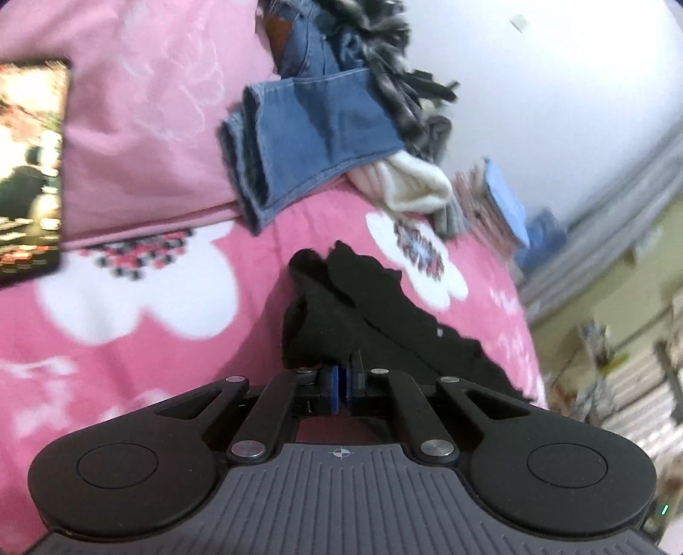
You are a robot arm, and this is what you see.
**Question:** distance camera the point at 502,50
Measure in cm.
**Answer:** 119.4

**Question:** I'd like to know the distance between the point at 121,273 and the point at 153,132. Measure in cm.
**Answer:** 11.1

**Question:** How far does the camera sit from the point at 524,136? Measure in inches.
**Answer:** 57.2

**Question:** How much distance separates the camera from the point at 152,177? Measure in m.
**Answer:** 0.208

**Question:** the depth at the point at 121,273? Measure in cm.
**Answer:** 20.7

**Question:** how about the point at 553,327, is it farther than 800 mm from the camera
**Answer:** Yes.

